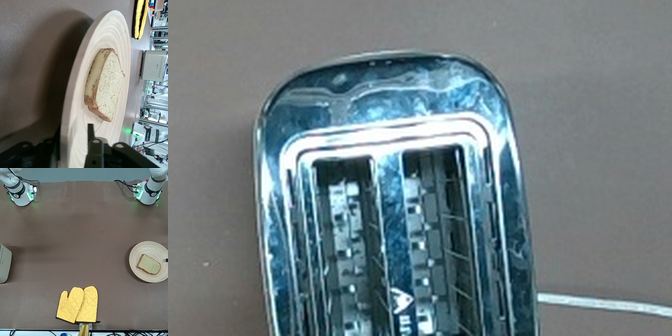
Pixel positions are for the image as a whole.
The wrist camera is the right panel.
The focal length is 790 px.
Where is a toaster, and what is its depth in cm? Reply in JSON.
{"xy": [400, 259], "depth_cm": 45.2}
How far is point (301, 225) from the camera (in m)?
0.454
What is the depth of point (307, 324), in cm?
45.6
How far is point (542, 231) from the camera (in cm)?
62.6
